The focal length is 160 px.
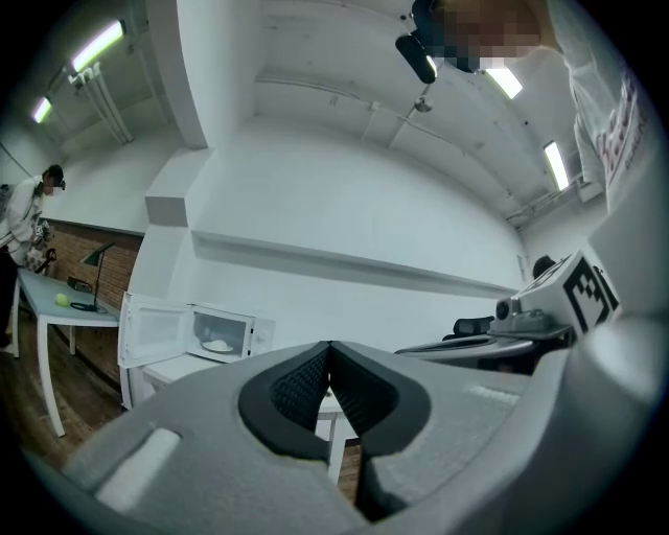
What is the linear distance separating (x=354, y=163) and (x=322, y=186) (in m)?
0.533

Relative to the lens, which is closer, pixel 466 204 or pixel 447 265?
pixel 447 265

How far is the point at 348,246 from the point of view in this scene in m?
1.134

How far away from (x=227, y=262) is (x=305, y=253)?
0.592m

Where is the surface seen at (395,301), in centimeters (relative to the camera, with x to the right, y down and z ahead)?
(53.3, 32.2, 126.7)

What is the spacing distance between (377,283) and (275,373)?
1.285 metres

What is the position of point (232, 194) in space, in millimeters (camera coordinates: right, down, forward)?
(-765, -527, 1033)

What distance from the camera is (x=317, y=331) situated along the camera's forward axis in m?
1.050

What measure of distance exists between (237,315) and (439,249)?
172.9 cm

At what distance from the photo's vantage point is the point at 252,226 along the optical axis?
100.0 cm

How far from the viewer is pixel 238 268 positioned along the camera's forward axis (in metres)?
1.050

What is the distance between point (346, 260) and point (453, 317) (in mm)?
1304

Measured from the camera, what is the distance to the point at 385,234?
125.9 centimetres

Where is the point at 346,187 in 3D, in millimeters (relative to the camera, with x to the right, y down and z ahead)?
(121, -675, 1314)

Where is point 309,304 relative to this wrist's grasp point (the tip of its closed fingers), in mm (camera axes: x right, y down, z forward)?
(-171, 240, 989)

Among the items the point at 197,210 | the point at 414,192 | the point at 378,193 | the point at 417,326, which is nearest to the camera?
the point at 197,210

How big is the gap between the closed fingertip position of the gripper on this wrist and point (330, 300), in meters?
1.057

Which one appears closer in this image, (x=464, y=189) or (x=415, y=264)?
(x=415, y=264)

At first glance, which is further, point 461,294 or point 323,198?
point 461,294

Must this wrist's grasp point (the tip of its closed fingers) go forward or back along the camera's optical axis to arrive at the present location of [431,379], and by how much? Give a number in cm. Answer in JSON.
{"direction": "back", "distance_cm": 6.1}

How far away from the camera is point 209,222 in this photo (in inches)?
36.68

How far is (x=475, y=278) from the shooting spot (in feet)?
4.748

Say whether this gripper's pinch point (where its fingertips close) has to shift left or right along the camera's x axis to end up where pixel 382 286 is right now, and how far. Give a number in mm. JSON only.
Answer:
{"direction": "right", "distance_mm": 404}

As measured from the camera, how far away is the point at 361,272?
127.1cm

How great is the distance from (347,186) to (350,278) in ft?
2.664

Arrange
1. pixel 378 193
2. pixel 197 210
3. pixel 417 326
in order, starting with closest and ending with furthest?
pixel 197 210 → pixel 417 326 → pixel 378 193

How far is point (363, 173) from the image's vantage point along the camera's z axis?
143.3 cm
